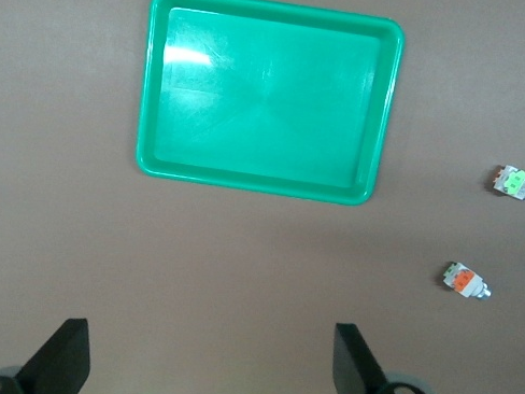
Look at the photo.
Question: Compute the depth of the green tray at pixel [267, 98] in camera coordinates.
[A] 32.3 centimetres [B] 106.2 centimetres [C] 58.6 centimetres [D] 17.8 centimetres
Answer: C

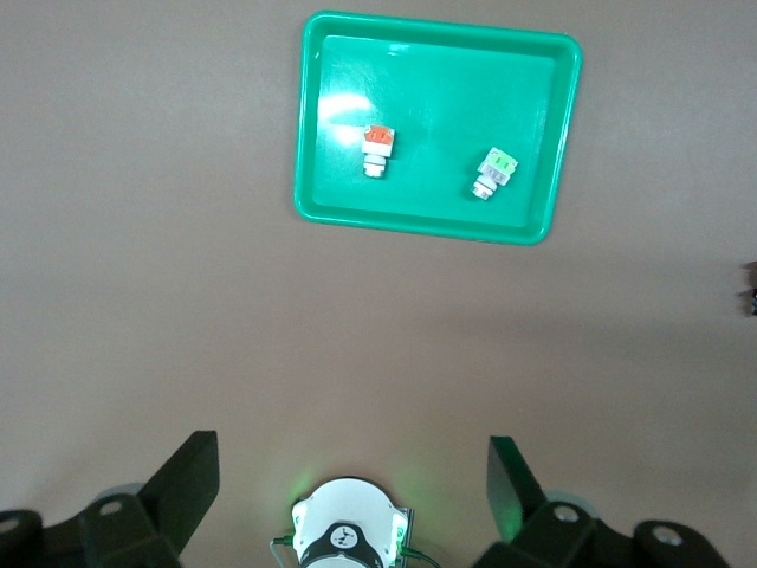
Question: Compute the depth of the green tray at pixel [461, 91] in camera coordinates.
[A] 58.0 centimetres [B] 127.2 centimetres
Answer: A

